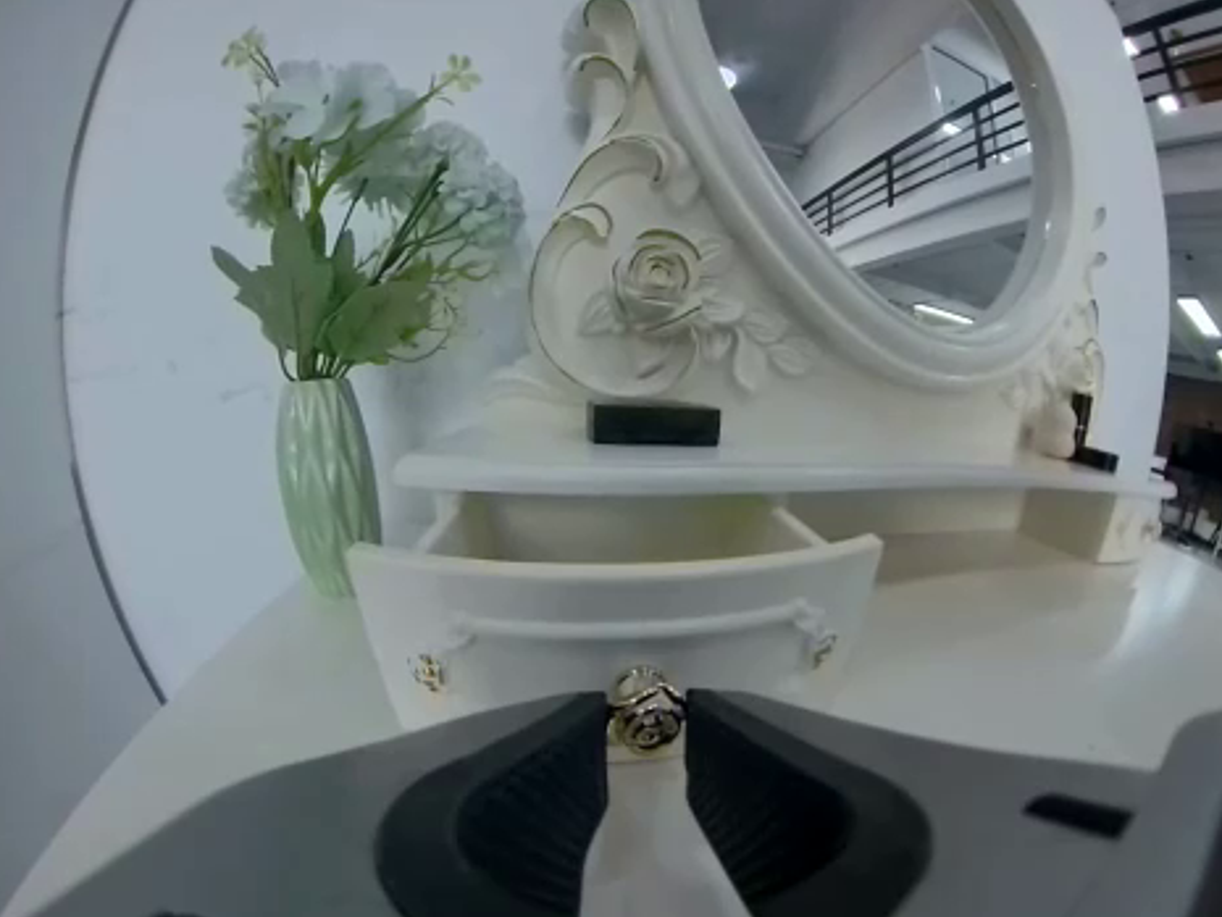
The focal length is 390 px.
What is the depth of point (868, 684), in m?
0.162
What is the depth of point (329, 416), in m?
0.174
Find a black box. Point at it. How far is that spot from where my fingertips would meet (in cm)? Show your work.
Where the fingertips would meet: at (668, 673), depth: about 11.0 cm
Black box: at (655, 426), depth: about 18.8 cm
Ahead = object depth - fingertip depth = 18.8 - 11.0 = 7.8 cm
Right of the fingertips: about -0.1 cm
Down from the fingertips: about -8.5 cm
Distance = sqrt(ahead^2 + right^2 + down^2) = sqrt(7.8^2 + (-0.1)^2 + (-8.5)^2) = 11.5 cm
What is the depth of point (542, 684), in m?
0.108
